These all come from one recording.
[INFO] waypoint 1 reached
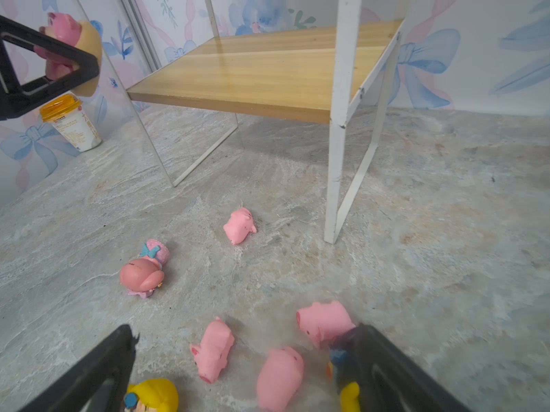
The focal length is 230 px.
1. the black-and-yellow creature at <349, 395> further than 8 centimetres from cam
yes
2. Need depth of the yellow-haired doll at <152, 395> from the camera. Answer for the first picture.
17.5 centimetres.
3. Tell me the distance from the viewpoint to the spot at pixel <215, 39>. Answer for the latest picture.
The camera is 38.6 centimetres from the spot at pixel <215, 39>.
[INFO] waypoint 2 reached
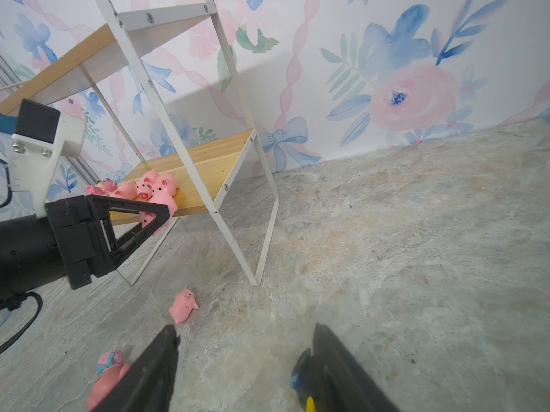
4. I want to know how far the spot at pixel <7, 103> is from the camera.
23.7 centimetres, roughly.
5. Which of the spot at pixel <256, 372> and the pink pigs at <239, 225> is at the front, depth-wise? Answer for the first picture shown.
the spot at pixel <256, 372>
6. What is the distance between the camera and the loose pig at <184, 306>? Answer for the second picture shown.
Somewhere near 34.4 centimetres.
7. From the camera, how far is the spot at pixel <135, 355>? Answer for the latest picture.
Its depth is about 32.8 centimetres.
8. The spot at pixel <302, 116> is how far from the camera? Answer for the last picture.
Roughly 54.7 centimetres.
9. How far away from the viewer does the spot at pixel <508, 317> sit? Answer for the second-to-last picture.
22.5 centimetres, roughly.
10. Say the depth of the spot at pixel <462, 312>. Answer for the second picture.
It's 26.6 centimetres away.
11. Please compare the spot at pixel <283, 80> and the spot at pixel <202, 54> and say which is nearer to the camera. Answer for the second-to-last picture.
The spot at pixel <283, 80>, I think.
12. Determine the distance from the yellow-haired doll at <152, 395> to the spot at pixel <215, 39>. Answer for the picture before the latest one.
Close to 46.0 centimetres.
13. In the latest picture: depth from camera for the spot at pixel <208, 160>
I'd say 36.5 centimetres.
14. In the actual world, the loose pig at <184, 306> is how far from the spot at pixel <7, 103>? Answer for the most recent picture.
They're about 33.0 centimetres apart.
